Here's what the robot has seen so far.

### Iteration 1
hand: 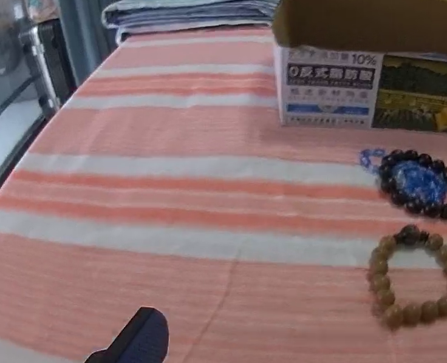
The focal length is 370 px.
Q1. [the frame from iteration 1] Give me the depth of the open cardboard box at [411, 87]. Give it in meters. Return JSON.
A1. {"estimate_m": 0.299}


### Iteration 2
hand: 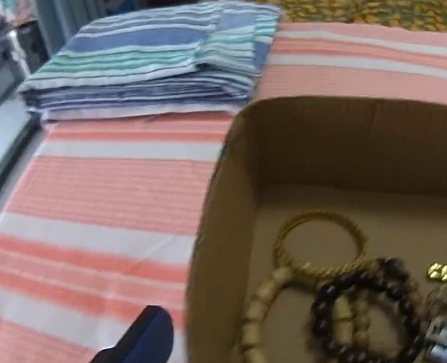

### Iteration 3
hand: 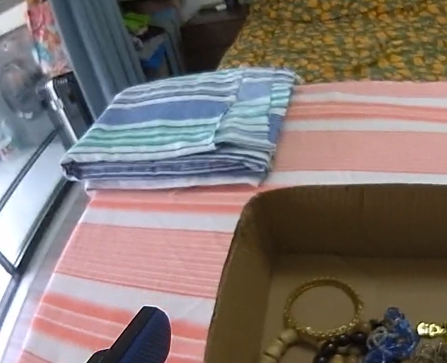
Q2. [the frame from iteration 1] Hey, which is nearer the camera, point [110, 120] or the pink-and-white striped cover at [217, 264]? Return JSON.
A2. {"estimate": "pink-and-white striped cover at [217, 264]"}

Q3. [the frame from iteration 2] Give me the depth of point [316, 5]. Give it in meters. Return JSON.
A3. {"estimate_m": 1.380}

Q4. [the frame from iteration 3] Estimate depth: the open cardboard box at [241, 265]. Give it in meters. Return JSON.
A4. {"estimate_m": 0.296}

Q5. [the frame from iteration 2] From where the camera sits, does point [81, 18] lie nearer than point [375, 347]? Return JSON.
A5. {"estimate": false}

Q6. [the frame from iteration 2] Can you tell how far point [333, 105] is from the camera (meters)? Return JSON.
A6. {"estimate_m": 0.250}

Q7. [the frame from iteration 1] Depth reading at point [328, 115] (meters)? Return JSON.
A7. {"estimate_m": 0.338}

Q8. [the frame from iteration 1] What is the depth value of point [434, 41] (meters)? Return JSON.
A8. {"estimate_m": 0.433}

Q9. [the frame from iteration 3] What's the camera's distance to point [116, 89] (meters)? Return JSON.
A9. {"estimate_m": 1.758}

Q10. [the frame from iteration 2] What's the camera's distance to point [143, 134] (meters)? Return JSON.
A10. {"estimate_m": 0.410}

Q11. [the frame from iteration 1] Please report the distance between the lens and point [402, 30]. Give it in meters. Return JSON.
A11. {"estimate_m": 0.438}

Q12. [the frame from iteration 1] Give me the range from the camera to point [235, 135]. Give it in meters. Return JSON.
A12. {"estimate_m": 0.347}

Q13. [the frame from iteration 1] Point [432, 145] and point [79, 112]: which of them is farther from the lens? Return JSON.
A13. {"estimate": "point [79, 112]"}

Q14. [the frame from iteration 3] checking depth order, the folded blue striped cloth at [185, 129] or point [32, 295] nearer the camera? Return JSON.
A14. {"estimate": "folded blue striped cloth at [185, 129]"}

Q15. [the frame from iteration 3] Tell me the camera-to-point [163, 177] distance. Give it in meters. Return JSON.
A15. {"estimate_m": 0.494}

